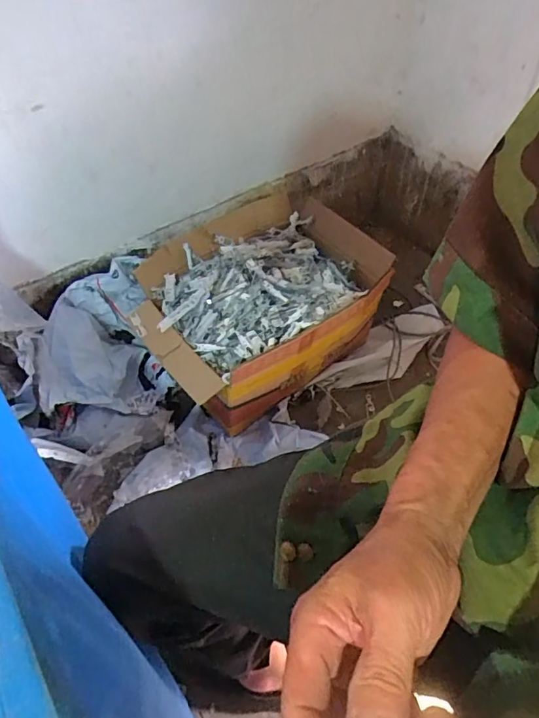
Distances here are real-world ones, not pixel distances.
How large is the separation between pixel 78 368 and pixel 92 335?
0.071 metres

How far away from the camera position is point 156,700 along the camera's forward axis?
0.345 meters

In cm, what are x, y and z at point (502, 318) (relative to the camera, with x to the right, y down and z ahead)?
(15.7, -2.7, 33.0)

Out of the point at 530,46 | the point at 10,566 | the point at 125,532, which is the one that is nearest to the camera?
the point at 10,566

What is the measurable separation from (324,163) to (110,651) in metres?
1.157

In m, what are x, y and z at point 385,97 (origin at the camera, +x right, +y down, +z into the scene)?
(0.295, -0.664, 1.247)

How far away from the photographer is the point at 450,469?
0.992 feet

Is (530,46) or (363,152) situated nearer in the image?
(530,46)

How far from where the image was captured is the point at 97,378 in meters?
0.956

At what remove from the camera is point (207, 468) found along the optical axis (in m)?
0.998

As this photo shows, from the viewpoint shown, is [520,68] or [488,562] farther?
[520,68]

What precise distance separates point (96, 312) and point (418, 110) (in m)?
0.951

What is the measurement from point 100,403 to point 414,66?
3.573ft

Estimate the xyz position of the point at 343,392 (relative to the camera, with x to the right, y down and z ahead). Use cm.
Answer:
(16.8, 7.7, 111.9)

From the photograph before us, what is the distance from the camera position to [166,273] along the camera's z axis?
1.017 m

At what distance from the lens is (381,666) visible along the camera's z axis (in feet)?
0.736

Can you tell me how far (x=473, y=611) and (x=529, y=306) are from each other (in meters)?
0.203

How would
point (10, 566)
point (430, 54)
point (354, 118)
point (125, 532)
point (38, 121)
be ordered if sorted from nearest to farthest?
1. point (10, 566)
2. point (125, 532)
3. point (38, 121)
4. point (430, 54)
5. point (354, 118)

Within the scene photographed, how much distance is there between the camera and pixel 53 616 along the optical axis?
289 mm

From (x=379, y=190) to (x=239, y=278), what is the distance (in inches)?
24.30

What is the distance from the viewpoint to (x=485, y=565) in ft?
1.081

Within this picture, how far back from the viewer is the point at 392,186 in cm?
139.1

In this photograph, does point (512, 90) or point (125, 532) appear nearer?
point (125, 532)
